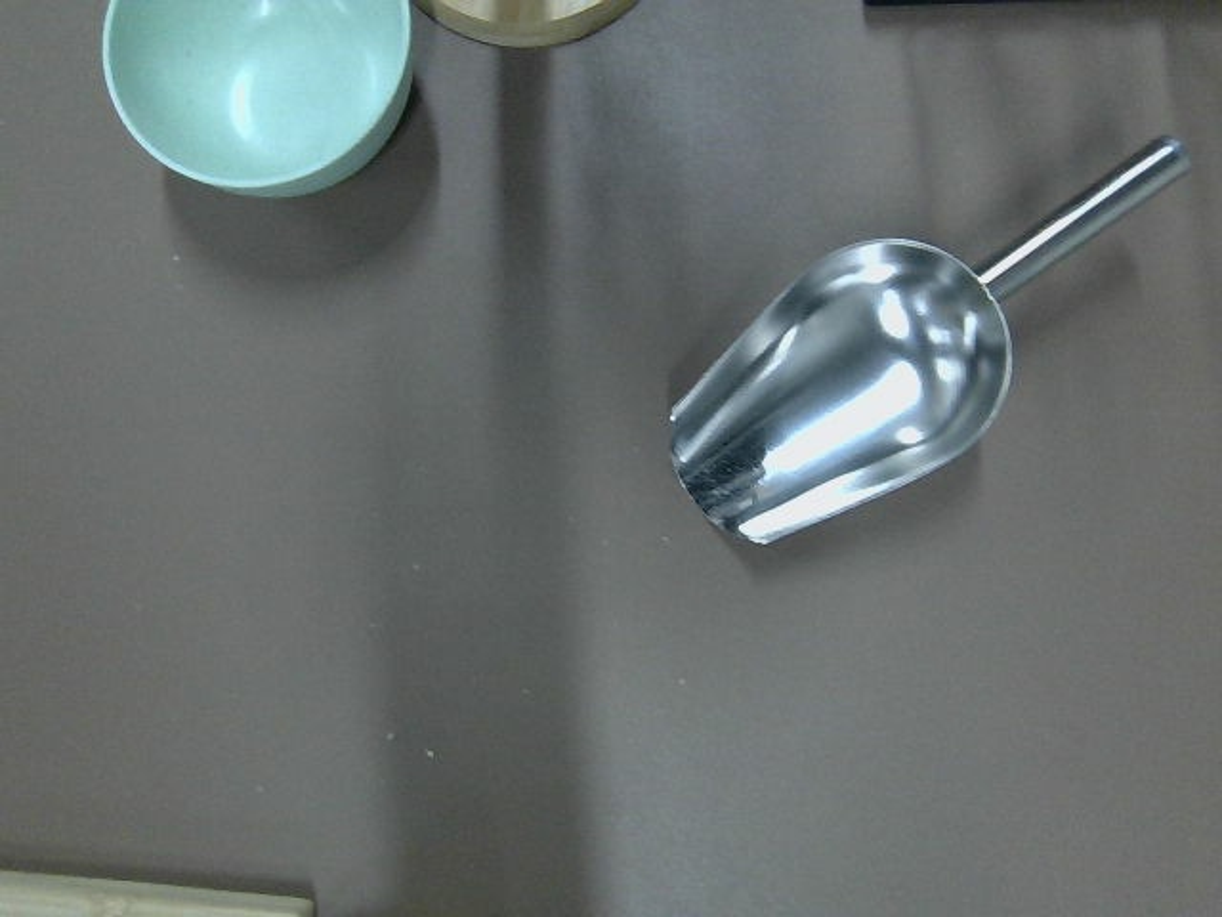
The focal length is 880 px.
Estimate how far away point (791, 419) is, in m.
0.376
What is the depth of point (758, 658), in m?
0.392
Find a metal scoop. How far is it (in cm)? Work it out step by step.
Position in the image: (871, 373)
Edges: (897, 240), (984, 429)
Size in pixels = sqrt((984 - 897)**2 + (429 - 240)**2) = 208 px
Physical size ~ 8.5 cm
Distance from the camera = focal length * physical size / size in pixels = 880 * 8.5 / 208 = 36.0 cm
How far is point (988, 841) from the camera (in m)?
0.379
